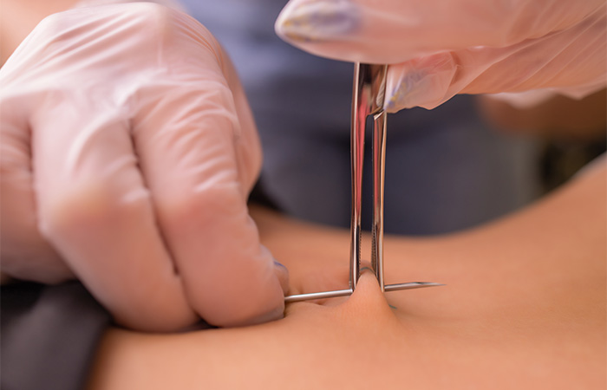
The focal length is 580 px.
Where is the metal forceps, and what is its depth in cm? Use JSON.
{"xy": [361, 112], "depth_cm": 12.5}
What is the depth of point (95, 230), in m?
0.096
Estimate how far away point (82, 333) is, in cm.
10.0
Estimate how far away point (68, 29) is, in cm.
11.3
